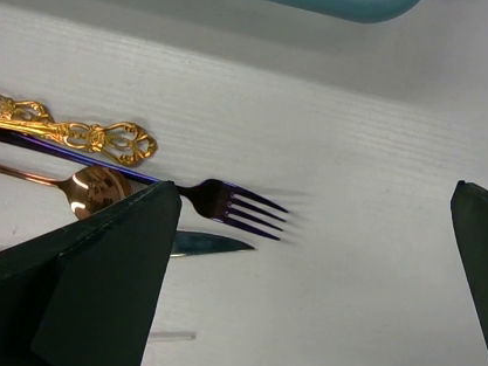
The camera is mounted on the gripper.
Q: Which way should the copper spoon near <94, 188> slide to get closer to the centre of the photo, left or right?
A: right
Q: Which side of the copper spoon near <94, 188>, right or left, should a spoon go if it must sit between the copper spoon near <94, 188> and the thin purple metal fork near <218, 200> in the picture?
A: right
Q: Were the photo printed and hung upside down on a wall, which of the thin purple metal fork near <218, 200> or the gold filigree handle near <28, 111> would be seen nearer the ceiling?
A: the thin purple metal fork
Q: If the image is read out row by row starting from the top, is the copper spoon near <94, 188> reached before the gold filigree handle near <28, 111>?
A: no
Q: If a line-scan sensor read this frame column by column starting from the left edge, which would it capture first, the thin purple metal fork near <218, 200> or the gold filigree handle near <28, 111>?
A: the gold filigree handle
